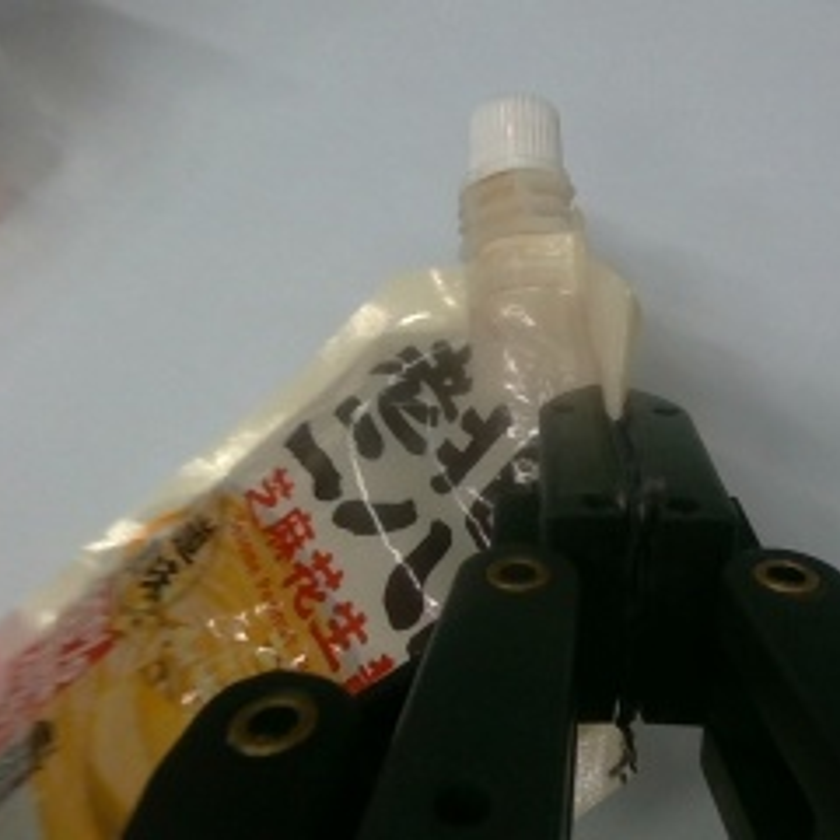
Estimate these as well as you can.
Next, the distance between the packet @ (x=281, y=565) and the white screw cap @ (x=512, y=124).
~8.0 cm
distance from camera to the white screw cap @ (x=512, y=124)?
Roughly 12.8 cm.
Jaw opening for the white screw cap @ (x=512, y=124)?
Somewhere near 1.5 cm.
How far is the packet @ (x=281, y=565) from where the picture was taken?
The depth is 10.5 cm.
